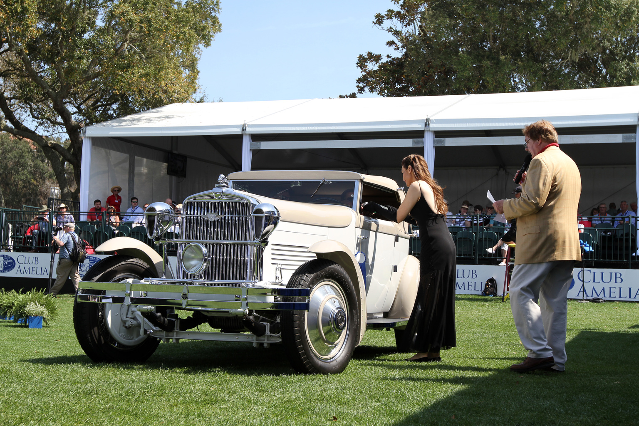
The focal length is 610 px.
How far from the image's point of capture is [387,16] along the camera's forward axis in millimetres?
26906

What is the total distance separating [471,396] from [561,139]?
10.9 metres

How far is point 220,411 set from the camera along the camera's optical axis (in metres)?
3.40

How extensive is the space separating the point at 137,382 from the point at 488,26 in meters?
22.3

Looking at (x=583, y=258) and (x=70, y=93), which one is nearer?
(x=583, y=258)

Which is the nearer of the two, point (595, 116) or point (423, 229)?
point (423, 229)

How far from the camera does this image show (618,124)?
41.9ft

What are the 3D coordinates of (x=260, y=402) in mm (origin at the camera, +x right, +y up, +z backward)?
(-353, -1130, -3627)

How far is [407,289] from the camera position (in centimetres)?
627

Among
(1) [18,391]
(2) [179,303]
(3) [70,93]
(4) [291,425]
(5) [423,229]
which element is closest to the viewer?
(4) [291,425]

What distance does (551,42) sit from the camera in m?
23.1

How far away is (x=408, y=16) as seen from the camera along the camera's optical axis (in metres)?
26.8

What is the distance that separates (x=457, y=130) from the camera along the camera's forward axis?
639 inches

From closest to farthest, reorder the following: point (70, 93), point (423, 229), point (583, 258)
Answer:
1. point (423, 229)
2. point (583, 258)
3. point (70, 93)

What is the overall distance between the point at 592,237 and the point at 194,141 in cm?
1358

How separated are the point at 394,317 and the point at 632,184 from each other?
610 inches

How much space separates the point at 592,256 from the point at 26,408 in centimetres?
1117

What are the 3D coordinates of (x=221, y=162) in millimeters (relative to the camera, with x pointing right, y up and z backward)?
(-3595, 1862, -22234)

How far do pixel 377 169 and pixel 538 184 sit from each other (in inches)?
652

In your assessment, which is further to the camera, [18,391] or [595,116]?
[595,116]

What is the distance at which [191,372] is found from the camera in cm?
465

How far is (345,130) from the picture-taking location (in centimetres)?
1460

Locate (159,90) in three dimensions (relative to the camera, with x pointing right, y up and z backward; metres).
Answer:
(-5.68, 4.34, -21.61)
